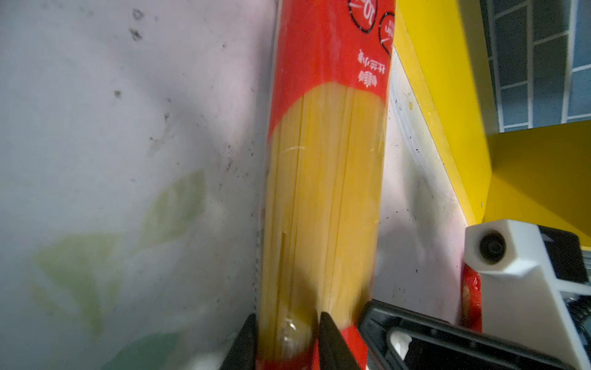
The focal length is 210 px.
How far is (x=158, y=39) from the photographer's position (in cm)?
7.4

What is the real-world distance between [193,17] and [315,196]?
80 mm

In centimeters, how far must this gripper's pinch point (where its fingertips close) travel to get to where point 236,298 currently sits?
2.5

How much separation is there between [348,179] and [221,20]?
8.3 cm

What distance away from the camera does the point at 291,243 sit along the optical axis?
0.263 feet

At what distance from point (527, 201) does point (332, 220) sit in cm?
43.8

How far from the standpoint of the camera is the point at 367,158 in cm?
10.1

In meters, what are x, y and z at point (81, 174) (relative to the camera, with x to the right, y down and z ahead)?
(-0.063, -0.008, 0.064)

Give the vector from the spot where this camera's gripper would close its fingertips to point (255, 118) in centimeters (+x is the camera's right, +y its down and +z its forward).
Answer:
(-1.5, -8.8, 0.4)

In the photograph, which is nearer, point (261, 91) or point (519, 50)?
point (261, 91)

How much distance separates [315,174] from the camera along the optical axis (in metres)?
0.085

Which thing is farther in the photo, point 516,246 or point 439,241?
point 439,241

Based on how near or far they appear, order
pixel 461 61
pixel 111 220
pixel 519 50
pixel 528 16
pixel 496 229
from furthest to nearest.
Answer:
pixel 519 50 → pixel 528 16 → pixel 461 61 → pixel 496 229 → pixel 111 220

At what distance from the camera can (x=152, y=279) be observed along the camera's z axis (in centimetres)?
7.6

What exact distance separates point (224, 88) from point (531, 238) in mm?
169

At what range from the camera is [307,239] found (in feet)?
0.271

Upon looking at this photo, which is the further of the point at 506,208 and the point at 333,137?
the point at 506,208

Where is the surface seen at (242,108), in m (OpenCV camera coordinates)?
(-0.021, -0.040, 0.094)

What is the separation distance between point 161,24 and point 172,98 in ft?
0.077

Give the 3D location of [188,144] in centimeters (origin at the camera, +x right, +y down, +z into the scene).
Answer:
(-3.9, -2.1, 8.1)

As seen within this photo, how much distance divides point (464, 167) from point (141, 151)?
0.352 m

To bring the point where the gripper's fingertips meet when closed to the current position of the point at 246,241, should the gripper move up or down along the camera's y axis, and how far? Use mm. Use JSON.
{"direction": "up", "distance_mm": 33}

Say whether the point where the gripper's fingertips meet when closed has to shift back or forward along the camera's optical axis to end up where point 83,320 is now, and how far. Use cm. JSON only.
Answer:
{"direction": "back", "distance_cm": 2.9}

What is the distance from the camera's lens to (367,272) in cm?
10.2

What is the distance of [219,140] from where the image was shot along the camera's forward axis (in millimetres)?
88

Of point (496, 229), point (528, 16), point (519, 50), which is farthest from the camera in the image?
point (519, 50)

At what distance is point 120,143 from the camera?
6.9cm
